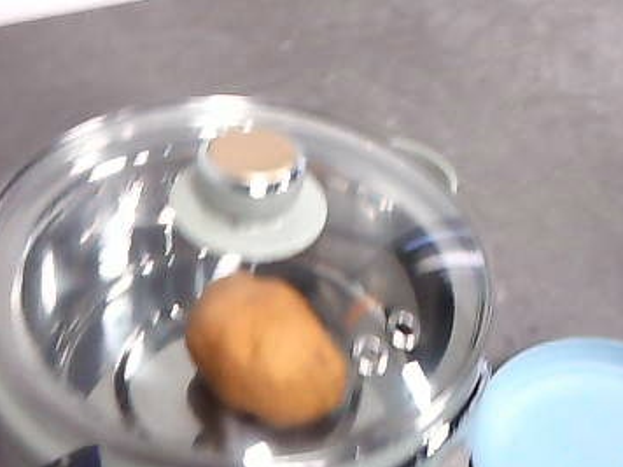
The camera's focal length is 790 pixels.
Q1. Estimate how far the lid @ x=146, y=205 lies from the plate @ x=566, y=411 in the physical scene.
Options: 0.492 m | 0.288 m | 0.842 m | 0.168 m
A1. 0.288 m

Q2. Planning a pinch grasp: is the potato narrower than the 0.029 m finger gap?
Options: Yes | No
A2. No

